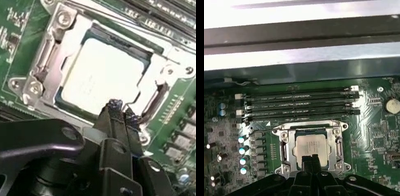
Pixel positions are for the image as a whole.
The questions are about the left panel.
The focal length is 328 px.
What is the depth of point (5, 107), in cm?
21.3
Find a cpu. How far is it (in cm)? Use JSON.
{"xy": [100, 75], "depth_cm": 19.6}
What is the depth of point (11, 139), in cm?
9.4
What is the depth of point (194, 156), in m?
0.236
